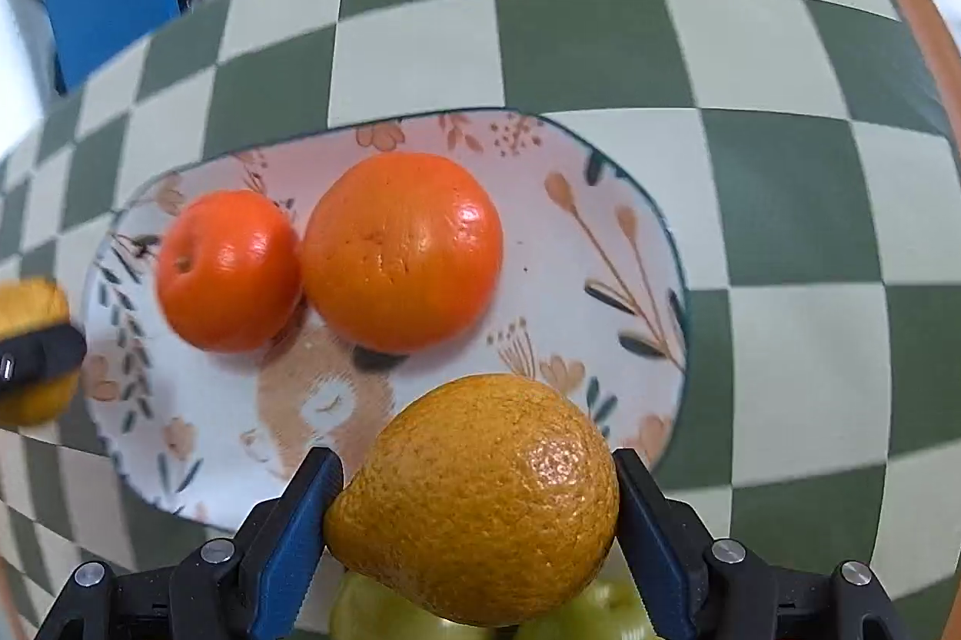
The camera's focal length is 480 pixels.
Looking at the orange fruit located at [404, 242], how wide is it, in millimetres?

approx. 60 millimetres

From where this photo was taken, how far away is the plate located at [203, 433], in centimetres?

approx. 19.1 centimetres

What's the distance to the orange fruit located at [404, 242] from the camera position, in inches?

approx. 4.9 inches

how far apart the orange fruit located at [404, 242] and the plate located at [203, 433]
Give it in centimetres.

approx. 14.3 centimetres

